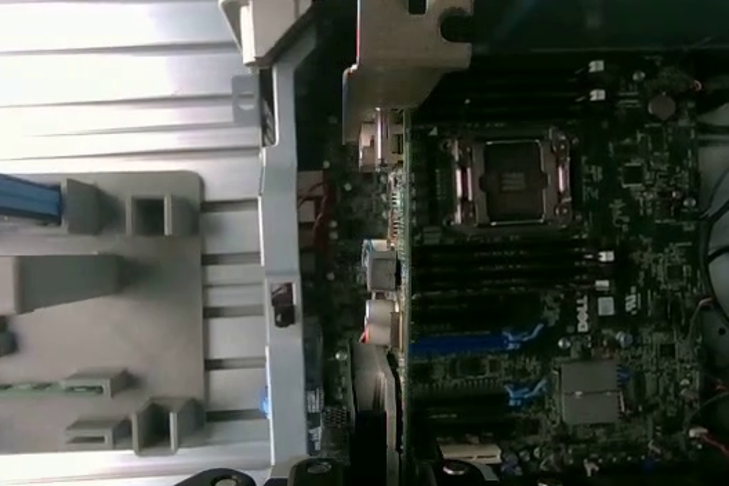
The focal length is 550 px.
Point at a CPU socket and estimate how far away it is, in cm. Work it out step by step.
Position in the image: (511, 178)
Endpoints: (455, 179), (569, 177)
Span in the image = √((569 − 455)² + (179 − 177)²) = 114 px
True span ≈ 8.4 cm
Depth = focal length × true span ÷ span in the image = 550 × 8.4 ÷ 114 = 40.5 cm
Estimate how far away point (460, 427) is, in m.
0.40
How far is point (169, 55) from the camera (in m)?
0.41
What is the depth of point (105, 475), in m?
0.41
